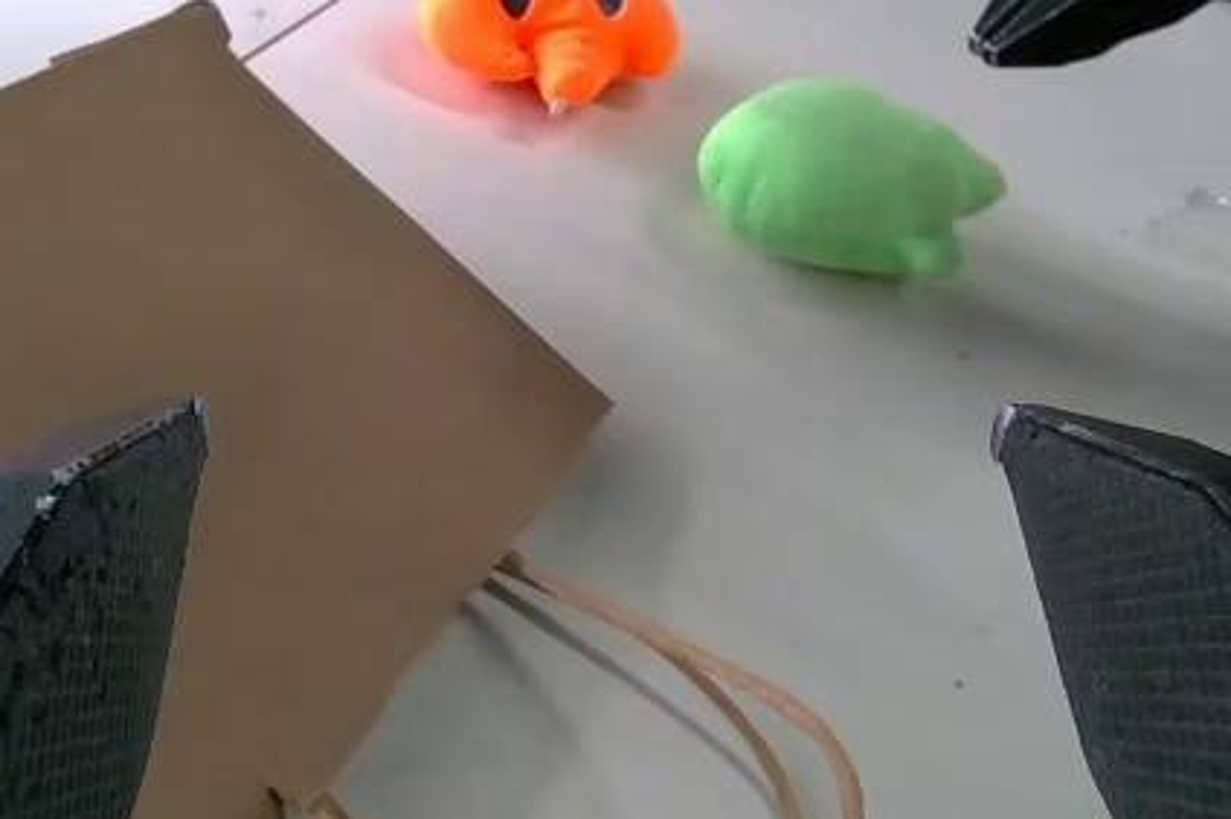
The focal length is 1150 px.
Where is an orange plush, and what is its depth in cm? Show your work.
Position in the image: (547, 18)
Edges: (422, 23), (677, 23)
Size in pixels = 677 - 422 = 255 px
Actual size ≈ 10.0 cm
Depth = focal length × actual size / size in pixels = 1150 × 10.0 / 255 = 45.1 cm
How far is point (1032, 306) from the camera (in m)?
0.39
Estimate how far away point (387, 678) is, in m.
0.23
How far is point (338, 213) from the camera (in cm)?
29.2
